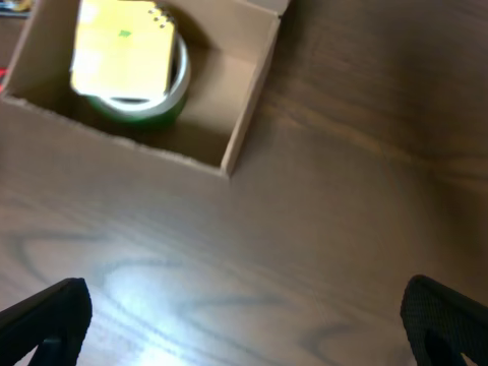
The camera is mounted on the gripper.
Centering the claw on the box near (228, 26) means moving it 2 cm left and 8 cm up.
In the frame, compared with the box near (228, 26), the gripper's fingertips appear lower.
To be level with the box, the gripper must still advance 26 cm.
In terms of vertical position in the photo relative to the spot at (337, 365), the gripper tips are further up.
